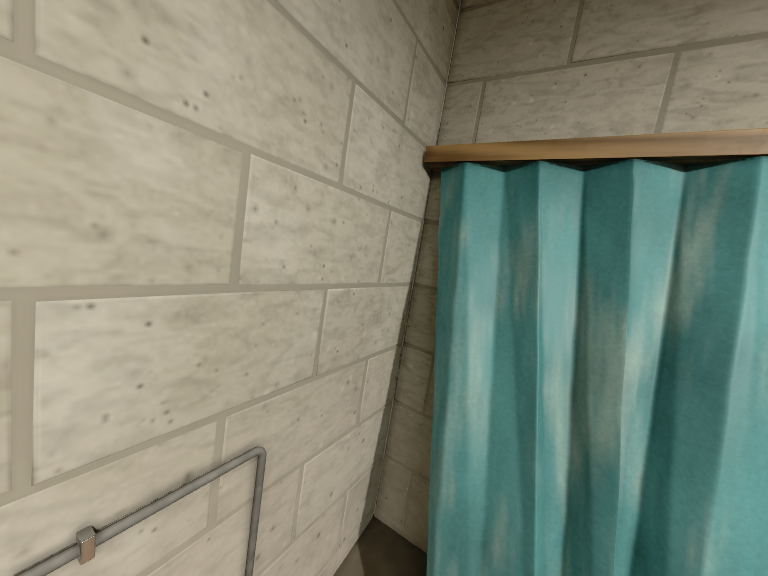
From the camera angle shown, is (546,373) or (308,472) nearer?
(546,373)

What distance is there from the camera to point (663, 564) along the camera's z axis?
1.761ft

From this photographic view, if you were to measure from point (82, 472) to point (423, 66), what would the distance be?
1.101m

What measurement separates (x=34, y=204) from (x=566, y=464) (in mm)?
953

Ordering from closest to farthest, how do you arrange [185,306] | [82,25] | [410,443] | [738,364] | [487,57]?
[82,25] < [185,306] < [738,364] < [487,57] < [410,443]

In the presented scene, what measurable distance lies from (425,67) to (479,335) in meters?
0.776

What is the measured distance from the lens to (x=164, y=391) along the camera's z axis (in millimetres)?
432

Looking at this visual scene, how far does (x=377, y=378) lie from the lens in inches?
38.73

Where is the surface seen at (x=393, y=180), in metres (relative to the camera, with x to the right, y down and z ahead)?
(0.027, -0.301, 0.832)

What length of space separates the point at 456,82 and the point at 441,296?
2.340 ft

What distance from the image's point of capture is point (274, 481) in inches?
26.28

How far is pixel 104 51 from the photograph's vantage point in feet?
1.037

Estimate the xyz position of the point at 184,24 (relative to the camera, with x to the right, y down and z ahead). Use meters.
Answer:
(-0.248, -0.328, 0.369)

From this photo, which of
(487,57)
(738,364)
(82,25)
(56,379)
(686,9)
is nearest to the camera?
(82,25)

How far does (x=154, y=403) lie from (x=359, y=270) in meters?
0.491

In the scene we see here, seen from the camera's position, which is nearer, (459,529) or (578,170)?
(459,529)

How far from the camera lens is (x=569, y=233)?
73.9cm

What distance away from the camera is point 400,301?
1.017m

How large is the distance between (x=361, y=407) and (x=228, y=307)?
0.589m

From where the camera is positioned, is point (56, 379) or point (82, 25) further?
point (56, 379)

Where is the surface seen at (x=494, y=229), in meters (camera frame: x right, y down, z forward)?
(0.308, -0.163, 0.829)

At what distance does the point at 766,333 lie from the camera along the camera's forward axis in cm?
53.4

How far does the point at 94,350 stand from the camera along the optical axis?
35.7cm
